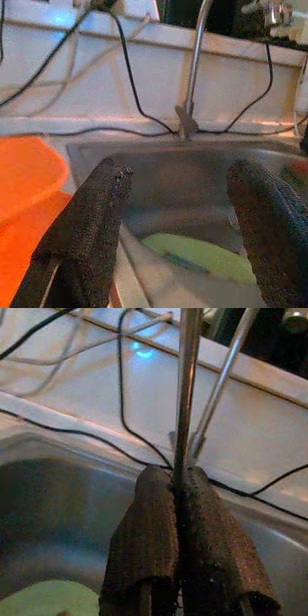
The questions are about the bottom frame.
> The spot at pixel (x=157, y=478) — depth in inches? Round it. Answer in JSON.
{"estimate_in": 3}
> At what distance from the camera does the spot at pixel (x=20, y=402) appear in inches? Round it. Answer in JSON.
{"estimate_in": 19}
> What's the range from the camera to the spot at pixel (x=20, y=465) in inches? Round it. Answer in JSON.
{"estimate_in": 14}
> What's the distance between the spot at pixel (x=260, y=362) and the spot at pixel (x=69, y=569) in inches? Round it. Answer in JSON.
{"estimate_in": 17}
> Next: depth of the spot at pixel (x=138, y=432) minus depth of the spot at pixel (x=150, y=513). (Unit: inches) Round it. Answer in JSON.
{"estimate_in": 17}
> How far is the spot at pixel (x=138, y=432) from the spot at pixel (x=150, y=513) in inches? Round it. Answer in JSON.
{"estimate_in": 17}
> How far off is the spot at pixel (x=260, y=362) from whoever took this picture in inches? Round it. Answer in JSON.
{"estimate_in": 17}
